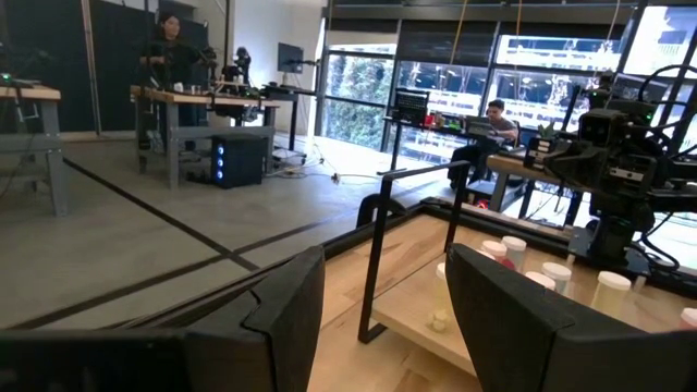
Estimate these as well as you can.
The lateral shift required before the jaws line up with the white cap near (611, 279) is 24.9 centimeters to the right.
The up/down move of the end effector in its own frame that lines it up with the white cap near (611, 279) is 14.0 centimeters down.
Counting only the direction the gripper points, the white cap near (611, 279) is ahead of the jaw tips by 20.6 centimeters.
